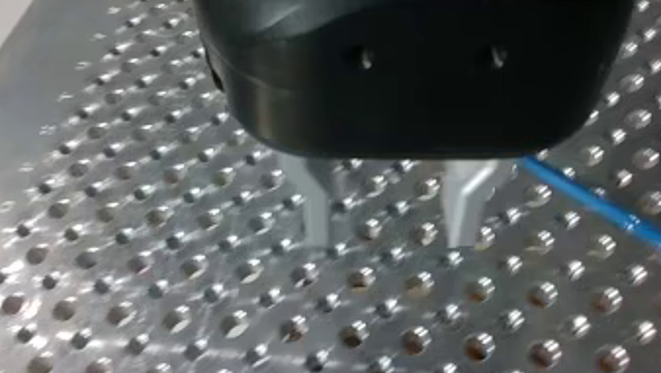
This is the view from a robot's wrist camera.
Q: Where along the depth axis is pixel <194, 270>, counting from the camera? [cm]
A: 21.3
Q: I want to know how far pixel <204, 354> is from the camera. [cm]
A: 19.4
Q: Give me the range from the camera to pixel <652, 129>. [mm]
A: 229
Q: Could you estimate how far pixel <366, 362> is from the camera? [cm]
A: 18.6
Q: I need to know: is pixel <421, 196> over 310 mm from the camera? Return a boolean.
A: False
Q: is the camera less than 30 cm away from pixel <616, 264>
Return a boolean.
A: True
